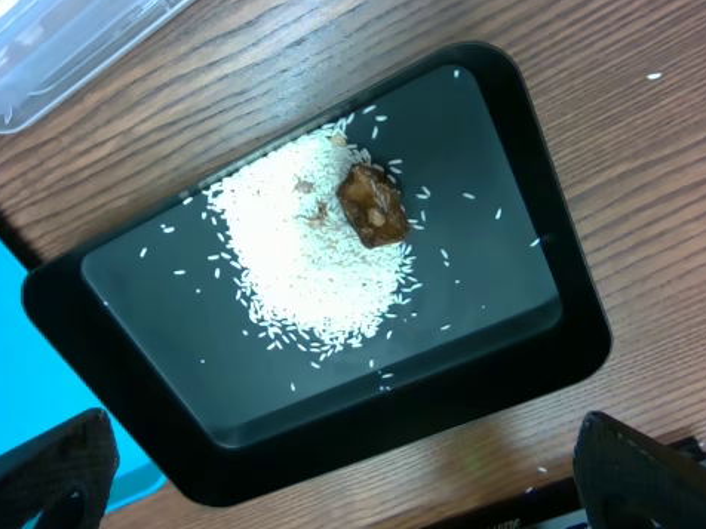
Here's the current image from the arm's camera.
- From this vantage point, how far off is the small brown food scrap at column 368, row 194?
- About 9.5 inches.
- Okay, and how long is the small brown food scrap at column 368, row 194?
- About 1.7 inches.
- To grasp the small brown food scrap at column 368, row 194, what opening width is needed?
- About 1.1 inches.
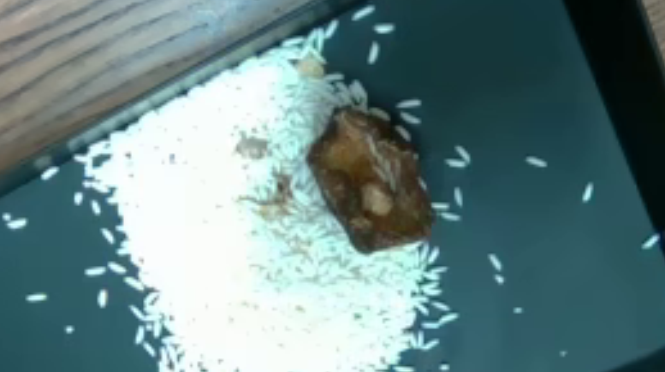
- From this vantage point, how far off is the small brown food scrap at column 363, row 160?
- About 9.5 inches.
